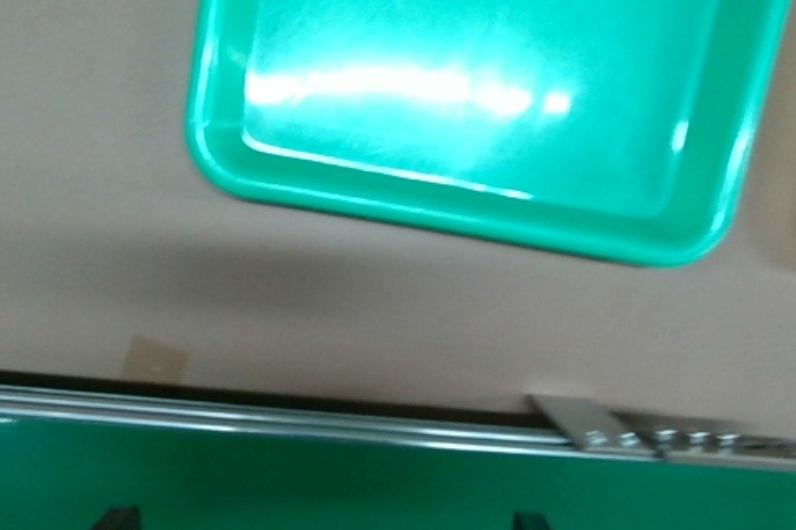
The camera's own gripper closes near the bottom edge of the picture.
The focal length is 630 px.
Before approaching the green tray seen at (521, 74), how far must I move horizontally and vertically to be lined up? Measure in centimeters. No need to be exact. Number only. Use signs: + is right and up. [8, 15]
